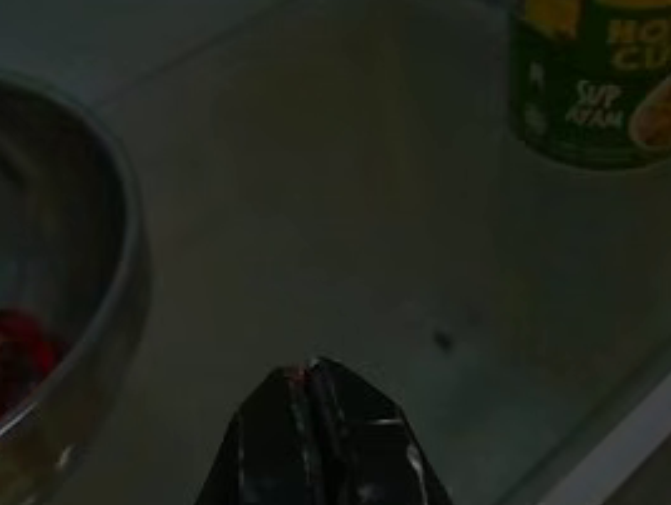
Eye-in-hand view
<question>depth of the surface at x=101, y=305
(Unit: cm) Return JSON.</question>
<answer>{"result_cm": 22.9}</answer>
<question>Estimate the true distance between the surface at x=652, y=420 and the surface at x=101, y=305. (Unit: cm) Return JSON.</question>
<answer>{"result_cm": 15.9}</answer>
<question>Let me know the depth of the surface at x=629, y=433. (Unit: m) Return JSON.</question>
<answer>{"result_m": 0.286}</answer>
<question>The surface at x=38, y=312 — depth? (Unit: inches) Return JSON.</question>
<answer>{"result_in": 11.2}</answer>
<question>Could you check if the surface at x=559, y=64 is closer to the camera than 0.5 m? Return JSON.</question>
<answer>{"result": true}</answer>
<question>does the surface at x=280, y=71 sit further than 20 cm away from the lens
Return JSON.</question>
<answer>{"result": true}</answer>
